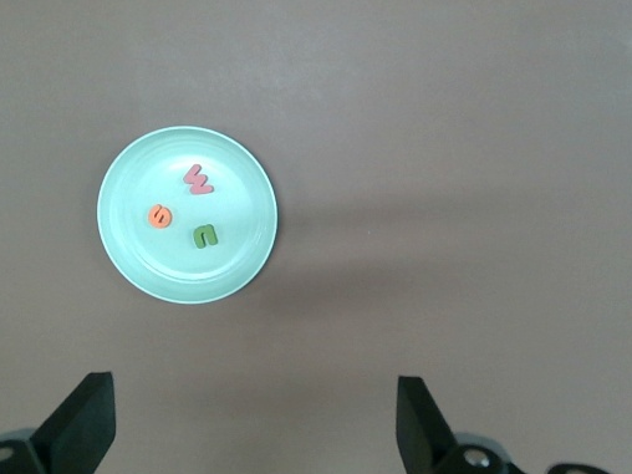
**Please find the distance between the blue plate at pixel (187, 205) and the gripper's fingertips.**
406mm

